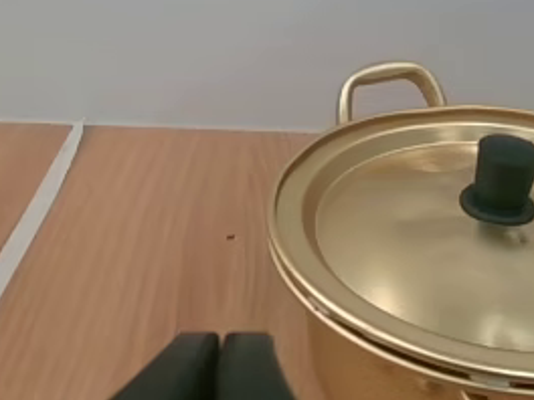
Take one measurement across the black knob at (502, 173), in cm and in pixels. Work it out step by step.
True size ~ 3.1 cm
Opposite edges: (495, 222), (509, 136)
Size in the image = sqrt((509 - 495)**2 + (222 - 136)**2) = 87 px
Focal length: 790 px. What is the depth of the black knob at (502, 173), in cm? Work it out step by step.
Distance = focal length * true size / size in the image = 790 * 3.1 / 87 = 28.1 cm
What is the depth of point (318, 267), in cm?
26.1
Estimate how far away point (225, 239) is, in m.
0.40
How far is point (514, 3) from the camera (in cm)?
45.4
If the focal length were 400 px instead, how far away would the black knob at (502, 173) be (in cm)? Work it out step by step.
Distance = focal length * true size / size in the image = 400 * 3.1 / 87 = 14.3 cm
